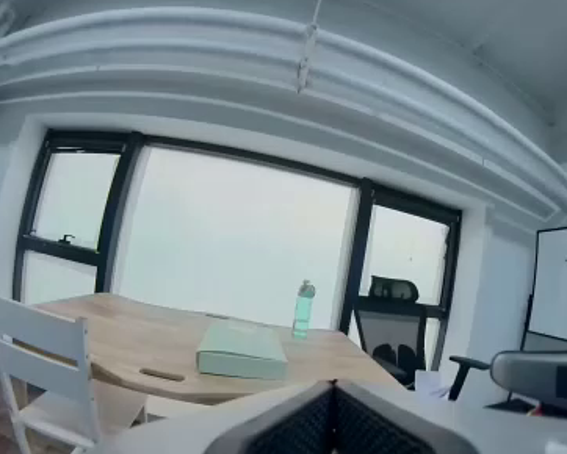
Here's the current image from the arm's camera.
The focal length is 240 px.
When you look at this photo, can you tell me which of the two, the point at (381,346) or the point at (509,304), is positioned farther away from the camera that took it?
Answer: point at (509,304)
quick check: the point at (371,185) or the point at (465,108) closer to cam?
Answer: point at (465,108)
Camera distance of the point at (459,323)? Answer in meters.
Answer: 1.36
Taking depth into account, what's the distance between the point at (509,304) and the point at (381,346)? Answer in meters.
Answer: 1.29
